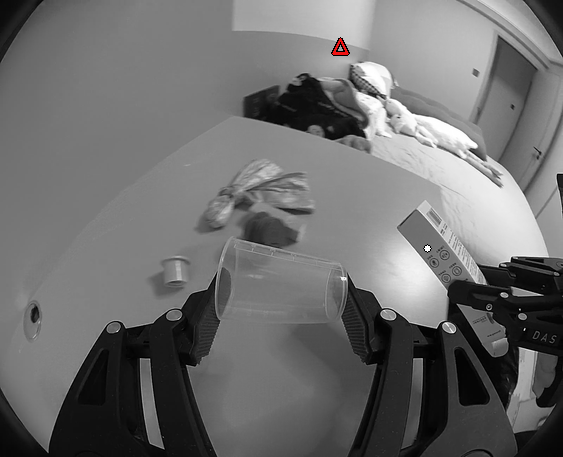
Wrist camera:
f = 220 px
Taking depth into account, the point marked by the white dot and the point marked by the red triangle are 135 centimeters apart.
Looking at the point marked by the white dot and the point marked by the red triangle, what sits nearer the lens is the point marked by the white dot.
